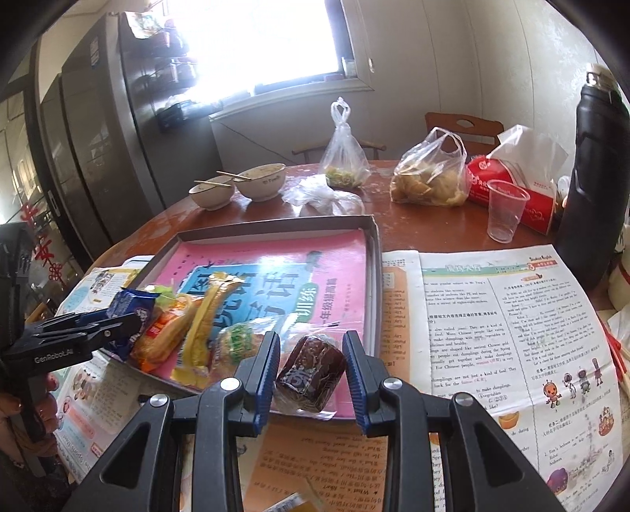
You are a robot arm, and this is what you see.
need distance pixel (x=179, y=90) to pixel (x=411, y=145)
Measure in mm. 1211
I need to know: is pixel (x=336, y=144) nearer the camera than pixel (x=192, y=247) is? No.
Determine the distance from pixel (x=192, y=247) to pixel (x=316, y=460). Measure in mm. 335
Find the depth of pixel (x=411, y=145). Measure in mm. 1082
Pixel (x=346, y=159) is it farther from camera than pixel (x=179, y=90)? No.
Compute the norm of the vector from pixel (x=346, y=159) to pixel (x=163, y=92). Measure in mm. 970
